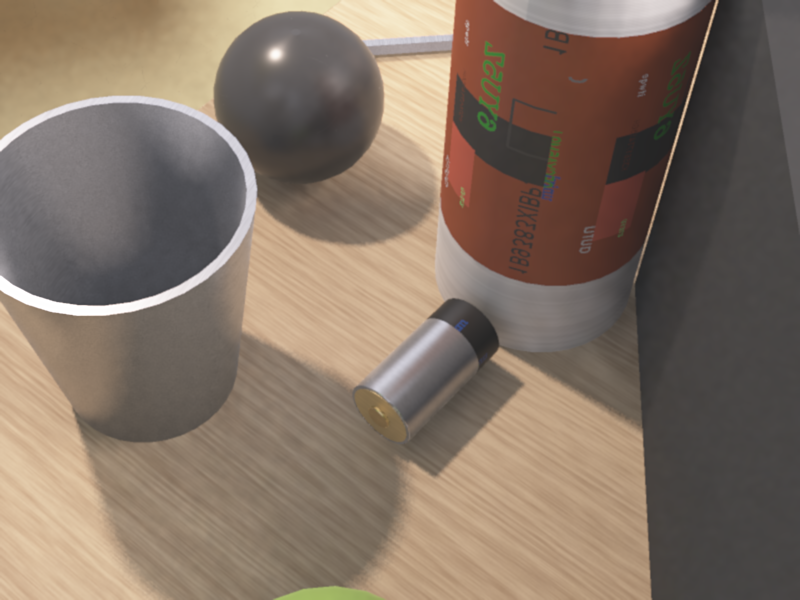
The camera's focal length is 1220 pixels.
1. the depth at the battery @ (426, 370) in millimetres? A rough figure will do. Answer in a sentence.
Measured from the camera, the battery @ (426, 370) is 413 millimeters away.
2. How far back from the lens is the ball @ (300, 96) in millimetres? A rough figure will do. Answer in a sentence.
From where the picture was taken, the ball @ (300, 96) is about 446 millimeters away.
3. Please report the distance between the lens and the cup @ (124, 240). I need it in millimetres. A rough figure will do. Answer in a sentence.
Measured from the camera, the cup @ (124, 240) is 431 millimeters away.
